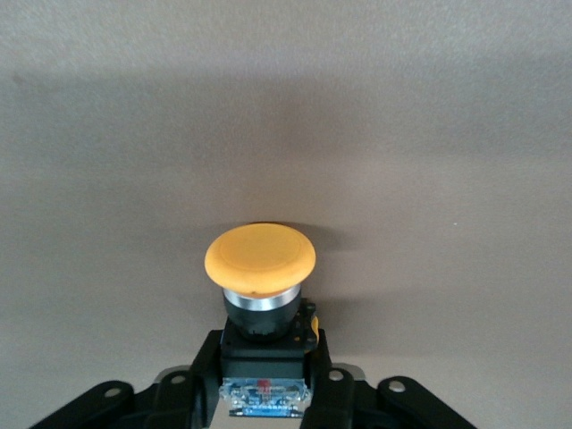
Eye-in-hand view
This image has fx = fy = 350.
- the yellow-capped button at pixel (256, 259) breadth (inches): 1.5
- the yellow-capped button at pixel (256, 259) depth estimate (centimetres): 11.9
